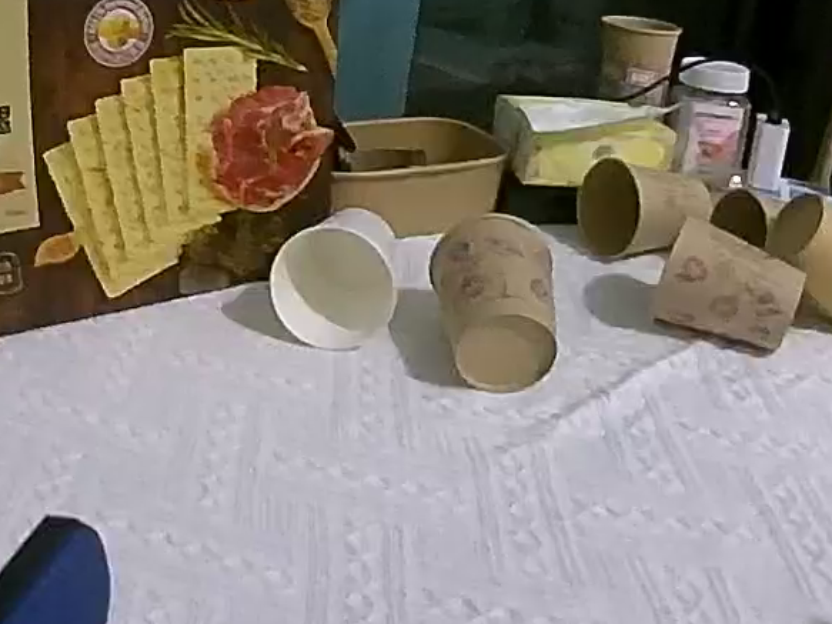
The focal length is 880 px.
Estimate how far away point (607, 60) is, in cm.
78.7
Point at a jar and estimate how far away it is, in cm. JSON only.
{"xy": [717, 114], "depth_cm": 77.1}
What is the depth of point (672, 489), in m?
0.405
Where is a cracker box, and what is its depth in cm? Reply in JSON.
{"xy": [72, 117], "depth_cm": 44.5}
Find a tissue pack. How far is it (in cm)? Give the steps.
Location: (585, 139)
Edges: (496, 141), (673, 146)
Apparent size = √((673 - 496)² + (146 - 141)²) = 177 px
Physical size ≈ 14.0 cm
Depth = focal length · physical size / apparent size = 880 · 14.0 / 177 = 69.6 cm
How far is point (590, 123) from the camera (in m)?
0.656
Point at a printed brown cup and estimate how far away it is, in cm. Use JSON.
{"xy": [493, 303], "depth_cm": 45.4}
